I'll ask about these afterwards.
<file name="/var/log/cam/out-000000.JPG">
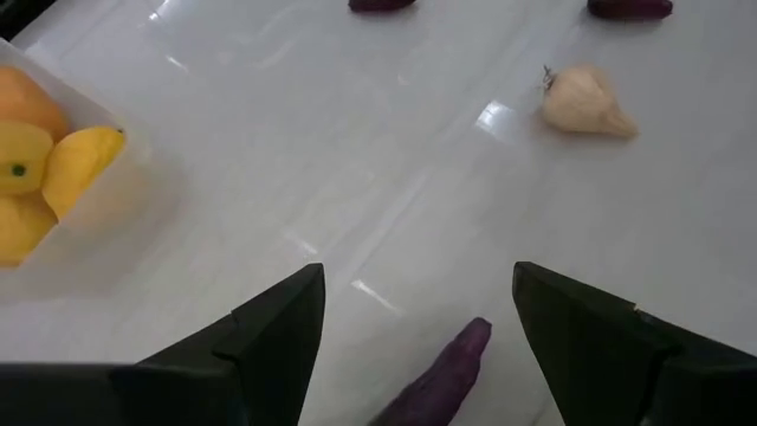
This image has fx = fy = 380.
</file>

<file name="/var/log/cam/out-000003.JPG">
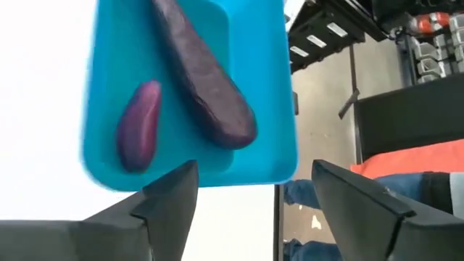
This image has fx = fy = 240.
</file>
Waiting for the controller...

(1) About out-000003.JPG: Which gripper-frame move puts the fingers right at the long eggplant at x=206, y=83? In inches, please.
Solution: Estimate: 1.2 inches to the left, 1.2 inches up and 2.9 inches forward.
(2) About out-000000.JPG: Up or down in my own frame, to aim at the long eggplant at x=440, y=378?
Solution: Move the hand down.
